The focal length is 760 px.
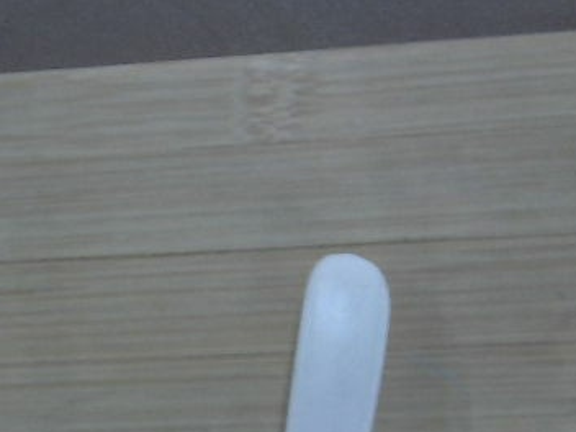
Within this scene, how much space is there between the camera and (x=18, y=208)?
16.1cm

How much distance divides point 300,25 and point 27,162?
0.07 metres

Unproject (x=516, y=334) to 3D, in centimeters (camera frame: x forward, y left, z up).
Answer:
(16.5, -4.8, -2.5)

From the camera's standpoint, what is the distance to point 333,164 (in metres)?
0.16

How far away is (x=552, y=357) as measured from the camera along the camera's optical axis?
165 mm

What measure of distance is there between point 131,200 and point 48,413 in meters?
0.05

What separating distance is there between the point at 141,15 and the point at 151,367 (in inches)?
3.21

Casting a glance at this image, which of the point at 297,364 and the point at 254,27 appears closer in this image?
the point at 297,364

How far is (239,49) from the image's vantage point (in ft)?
0.58

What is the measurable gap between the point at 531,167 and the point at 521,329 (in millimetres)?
34

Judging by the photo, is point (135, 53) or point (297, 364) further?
point (135, 53)

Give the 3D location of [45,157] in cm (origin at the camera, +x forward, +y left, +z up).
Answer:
(16.1, 5.3, 1.3)

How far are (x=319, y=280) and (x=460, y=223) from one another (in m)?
0.03

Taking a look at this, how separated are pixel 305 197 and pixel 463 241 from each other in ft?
0.11

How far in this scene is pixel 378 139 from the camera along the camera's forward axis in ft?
0.54

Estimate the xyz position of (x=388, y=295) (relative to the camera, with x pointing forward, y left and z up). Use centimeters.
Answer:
(16.4, -2.1, -1.7)

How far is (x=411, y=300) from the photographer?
6.46 inches

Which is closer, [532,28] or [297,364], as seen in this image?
[297,364]

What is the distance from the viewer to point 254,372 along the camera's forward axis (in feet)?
0.54

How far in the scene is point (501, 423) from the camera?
16.6 centimetres

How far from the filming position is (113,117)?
0.529 ft
